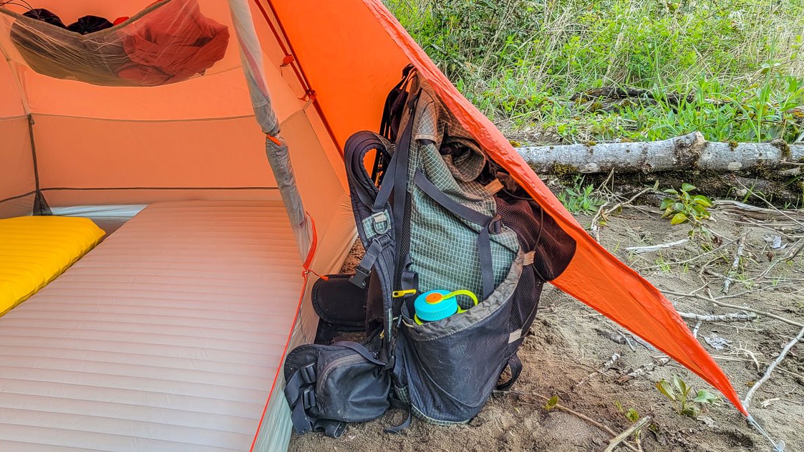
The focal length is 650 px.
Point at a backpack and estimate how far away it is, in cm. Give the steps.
Pixel: (417, 255)
Edge pixels: (391, 429), (465, 130)
Span in pixels = sqrt((465 - 391)**2 + (429 - 130)**2) = 308 px
True span ~ 60.5 cm
Distance = focal length * true span / span in pixels = 650 * 60.5 / 308 = 127.7 cm
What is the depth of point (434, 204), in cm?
127.7
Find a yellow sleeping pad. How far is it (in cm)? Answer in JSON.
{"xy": [16, 261], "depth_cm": 169.8}
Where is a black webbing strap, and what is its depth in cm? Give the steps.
Pixel: (470, 218)
Edge pixels: (420, 168), (493, 287)
Span in pixels = sqrt((493 - 420)**2 + (287 - 168)**2) = 140 px
True span ~ 27.1 cm
Distance = focal length * true span / span in pixels = 650 * 27.1 / 140 = 125.8 cm
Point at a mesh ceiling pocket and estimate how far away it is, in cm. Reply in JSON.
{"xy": [122, 45], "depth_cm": 160.3}
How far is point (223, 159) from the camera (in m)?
2.056
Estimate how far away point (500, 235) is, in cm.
126.7
